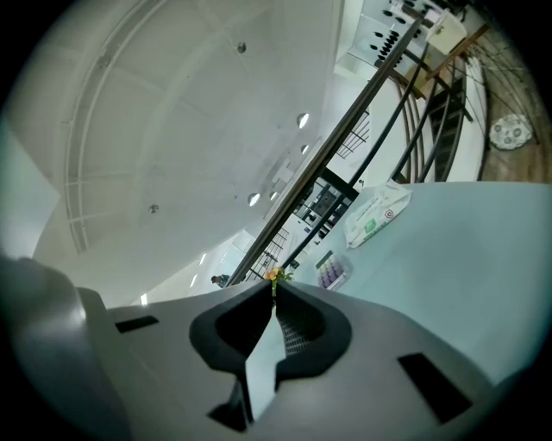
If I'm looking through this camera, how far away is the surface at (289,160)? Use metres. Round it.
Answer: 5.7 metres
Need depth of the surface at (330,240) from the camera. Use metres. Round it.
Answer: 0.5 metres
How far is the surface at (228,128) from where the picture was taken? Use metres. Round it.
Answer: 2.7 metres
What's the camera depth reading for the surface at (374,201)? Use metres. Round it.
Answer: 0.3 metres
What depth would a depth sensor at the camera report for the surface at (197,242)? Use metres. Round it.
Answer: 3.2 metres
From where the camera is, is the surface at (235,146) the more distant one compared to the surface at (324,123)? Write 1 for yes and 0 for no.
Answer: 0
